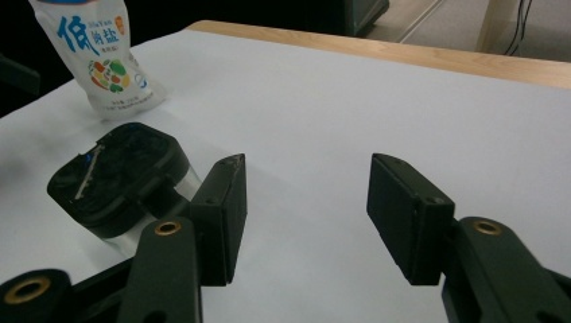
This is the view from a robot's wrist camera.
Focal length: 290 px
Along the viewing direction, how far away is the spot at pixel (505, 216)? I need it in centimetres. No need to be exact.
20 centimetres
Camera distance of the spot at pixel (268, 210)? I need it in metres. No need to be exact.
0.24 metres
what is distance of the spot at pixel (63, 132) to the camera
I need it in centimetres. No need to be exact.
40 centimetres
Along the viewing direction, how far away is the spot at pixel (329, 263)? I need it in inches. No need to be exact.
8 inches
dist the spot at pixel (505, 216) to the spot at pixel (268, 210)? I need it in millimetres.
172 millimetres
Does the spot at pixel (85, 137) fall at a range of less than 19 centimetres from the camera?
no
